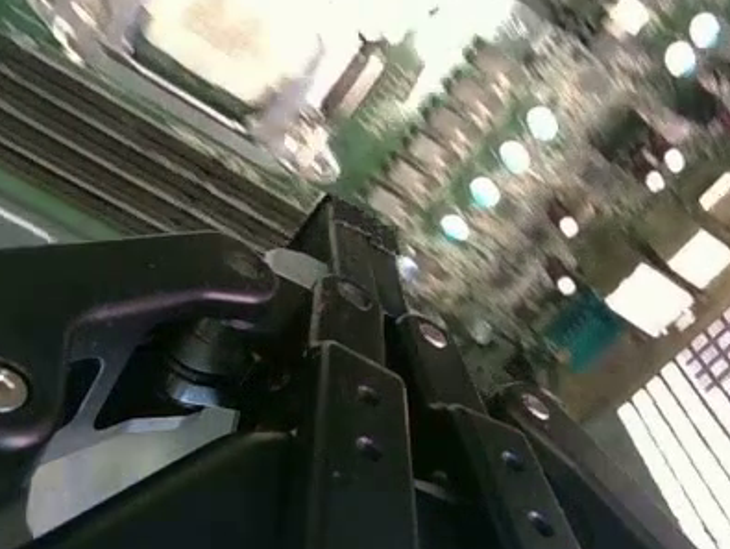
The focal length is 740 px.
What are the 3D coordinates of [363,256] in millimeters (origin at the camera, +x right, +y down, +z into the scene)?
(-1, -4, 148)

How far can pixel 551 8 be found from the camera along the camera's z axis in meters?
0.213

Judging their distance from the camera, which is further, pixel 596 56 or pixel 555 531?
pixel 596 56

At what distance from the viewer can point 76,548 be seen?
0.062m

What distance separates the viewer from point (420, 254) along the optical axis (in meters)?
0.252

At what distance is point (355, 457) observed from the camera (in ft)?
0.269

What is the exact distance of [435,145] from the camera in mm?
227

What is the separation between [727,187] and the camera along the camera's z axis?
23.2cm

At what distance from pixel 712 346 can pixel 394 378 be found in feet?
0.517

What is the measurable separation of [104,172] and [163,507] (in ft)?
0.576

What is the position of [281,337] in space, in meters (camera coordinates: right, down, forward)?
(-0.013, 0.010, 0.116)

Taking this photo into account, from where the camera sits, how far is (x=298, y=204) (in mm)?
238

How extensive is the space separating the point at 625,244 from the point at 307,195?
103 mm

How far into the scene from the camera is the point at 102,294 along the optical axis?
0.295ft

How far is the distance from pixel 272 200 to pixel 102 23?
74mm

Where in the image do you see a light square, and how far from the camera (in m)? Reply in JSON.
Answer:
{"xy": [215, 12], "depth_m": 0.199}

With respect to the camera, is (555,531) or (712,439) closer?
(555,531)

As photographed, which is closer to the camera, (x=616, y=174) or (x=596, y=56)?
(x=596, y=56)
